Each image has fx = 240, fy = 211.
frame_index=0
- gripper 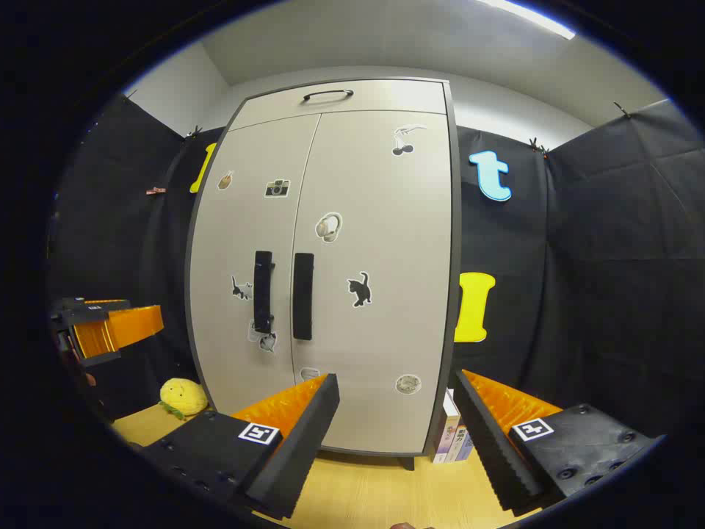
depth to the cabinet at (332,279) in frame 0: 378 millimeters
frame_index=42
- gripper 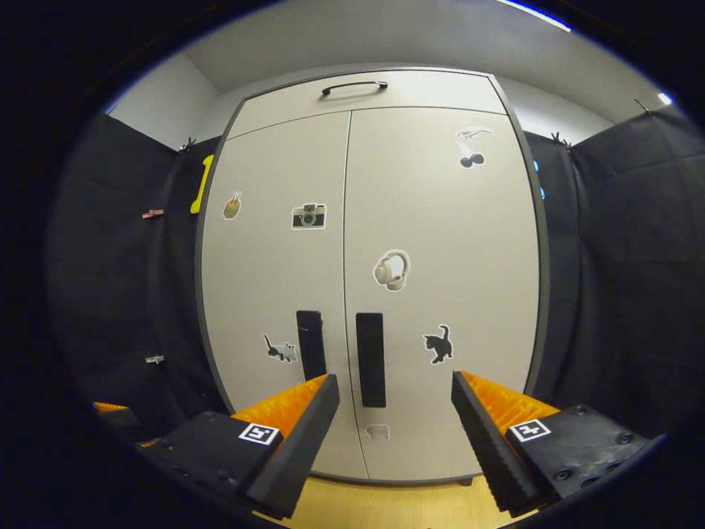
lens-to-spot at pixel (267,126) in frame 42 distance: 333 millimeters
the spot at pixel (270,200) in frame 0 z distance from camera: 405 millimeters
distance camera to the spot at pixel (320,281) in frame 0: 381 millimeters
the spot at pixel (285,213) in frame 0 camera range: 397 millimeters
